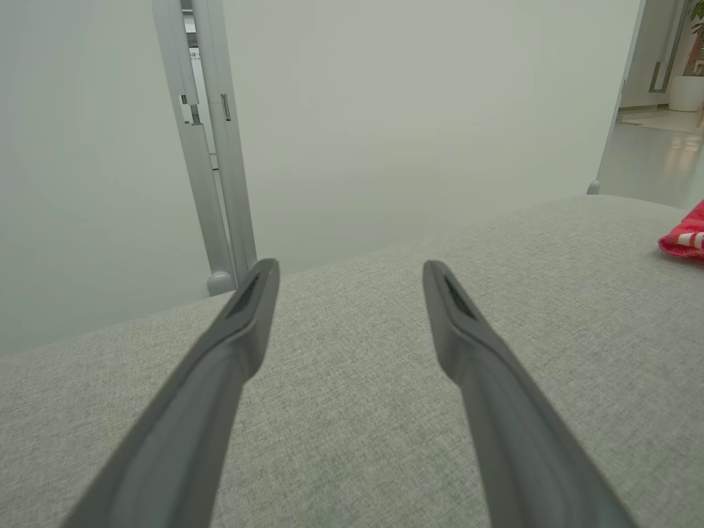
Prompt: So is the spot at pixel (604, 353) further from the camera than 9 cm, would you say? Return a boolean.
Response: True

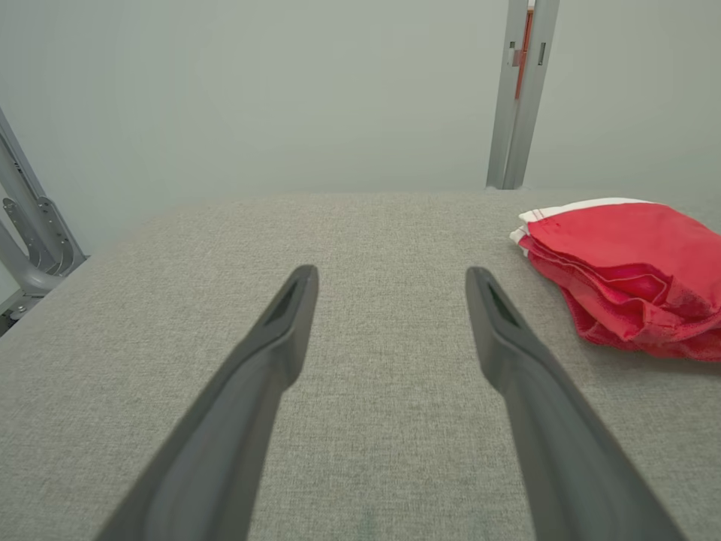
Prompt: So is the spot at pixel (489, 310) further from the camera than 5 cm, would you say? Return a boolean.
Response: True

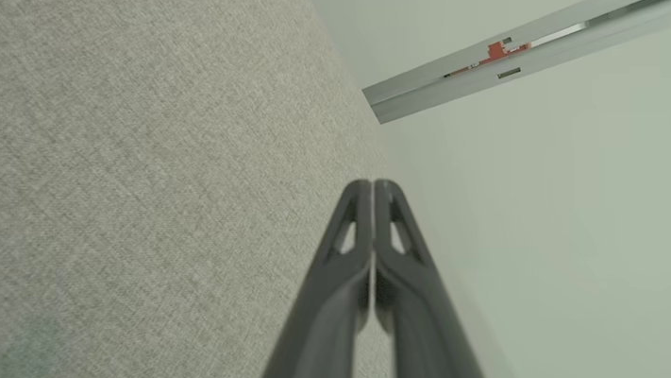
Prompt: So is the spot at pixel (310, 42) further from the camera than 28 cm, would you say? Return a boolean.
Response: True

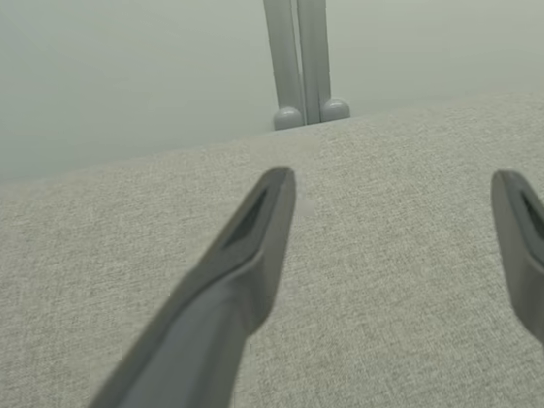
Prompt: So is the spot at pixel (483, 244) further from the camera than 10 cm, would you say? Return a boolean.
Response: True

